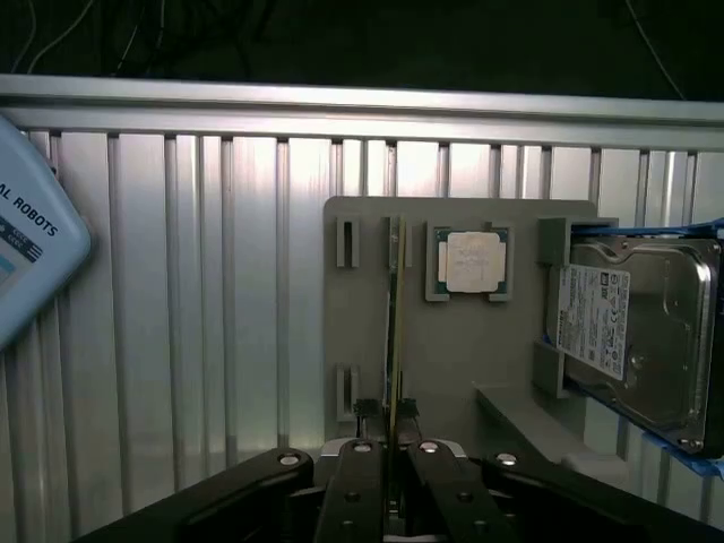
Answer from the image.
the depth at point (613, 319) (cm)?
25 centimeters

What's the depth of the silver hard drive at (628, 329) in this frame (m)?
0.24 meters

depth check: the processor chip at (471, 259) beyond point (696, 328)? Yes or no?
yes

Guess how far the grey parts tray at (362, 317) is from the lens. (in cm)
33 centimeters

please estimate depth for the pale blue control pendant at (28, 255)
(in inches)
11 inches

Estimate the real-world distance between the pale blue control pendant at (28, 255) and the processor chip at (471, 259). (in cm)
30 centimeters

